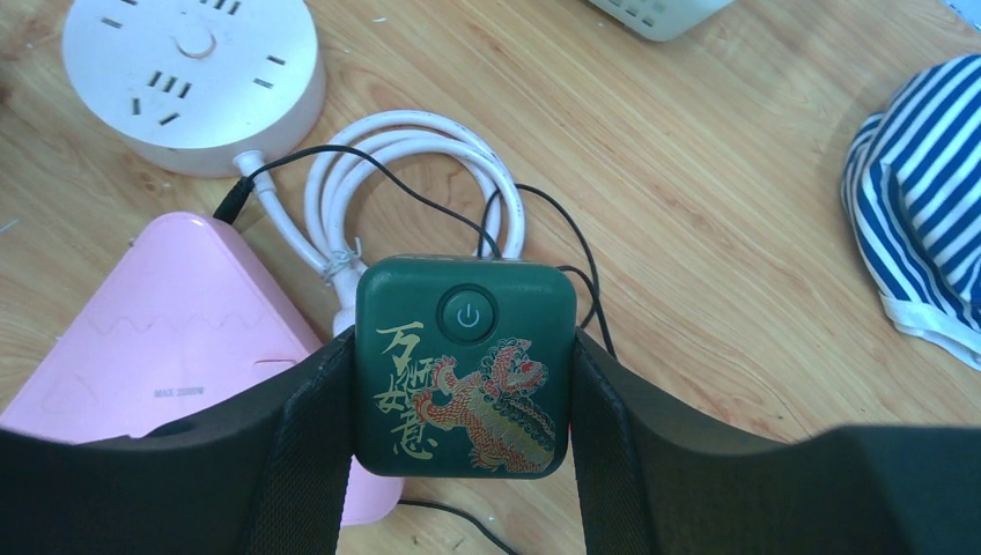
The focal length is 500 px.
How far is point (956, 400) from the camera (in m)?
0.271
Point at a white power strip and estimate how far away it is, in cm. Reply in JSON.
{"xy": [196, 72], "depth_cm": 20.8}
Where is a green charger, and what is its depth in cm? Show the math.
Pixel: (464, 320)
Edge pixels: (463, 477), (466, 258)
Size in the image = sqrt((466 - 463)^2 + (477 - 258)^2) = 219 px
True size ≈ 5.5 cm
Distance = focal length * true size / size in the image = 500 * 5.5 / 219 = 12.6 cm
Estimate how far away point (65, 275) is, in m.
0.208
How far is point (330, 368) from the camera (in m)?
0.113
